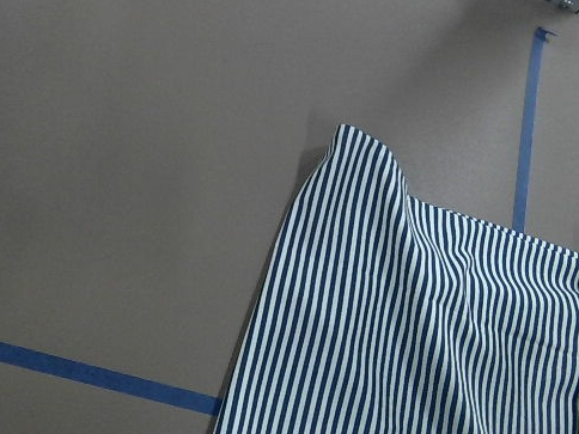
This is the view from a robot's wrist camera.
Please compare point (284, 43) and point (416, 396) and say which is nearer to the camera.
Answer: point (416, 396)
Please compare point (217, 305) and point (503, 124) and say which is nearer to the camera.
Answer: point (217, 305)
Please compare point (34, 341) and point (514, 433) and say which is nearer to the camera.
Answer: point (34, 341)
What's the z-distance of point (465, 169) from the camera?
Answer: 41 centimetres
